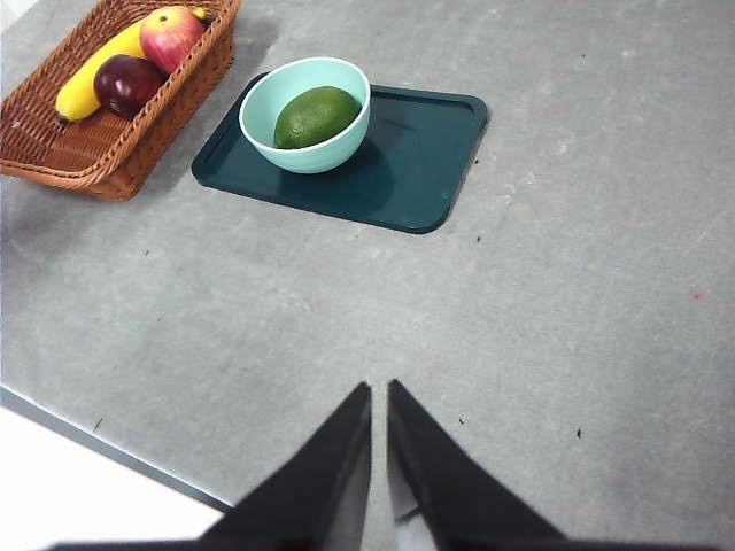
The real-world width of the teal bowl at (x=302, y=150) is close to 11.6cm.
From the viewpoint of this photo, the wicker basket at (x=80, y=138) is 57.0cm away.
Measured from the camera, the closer of the dark tray at (x=425, y=162) and the desk at (x=550, y=320) is the desk.
The distance from the camera to the purple fruit at (x=124, y=80) comes out to 52.5cm.
Between the banana at (x=92, y=76) and the teal bowl at (x=302, y=150), the object deeper in the scene is the banana.
